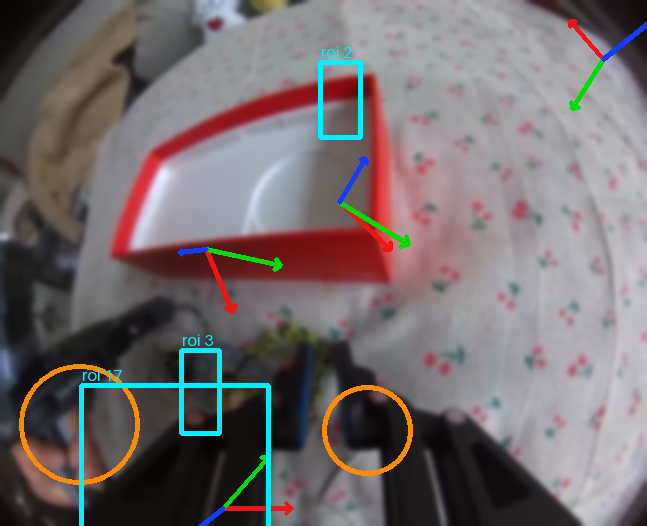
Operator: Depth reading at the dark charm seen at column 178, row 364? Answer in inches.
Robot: About 6 in
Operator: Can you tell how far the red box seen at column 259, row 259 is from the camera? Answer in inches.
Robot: About 4 in
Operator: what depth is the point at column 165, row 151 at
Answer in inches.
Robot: About 6 in
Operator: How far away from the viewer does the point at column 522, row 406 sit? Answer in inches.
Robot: About 3 in
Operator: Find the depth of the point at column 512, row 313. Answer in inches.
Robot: About 4 in
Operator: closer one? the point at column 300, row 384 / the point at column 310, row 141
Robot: The point at column 300, row 384
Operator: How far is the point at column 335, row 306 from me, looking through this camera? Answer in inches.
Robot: About 5 in
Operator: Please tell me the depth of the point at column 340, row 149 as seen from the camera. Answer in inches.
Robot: About 4 in
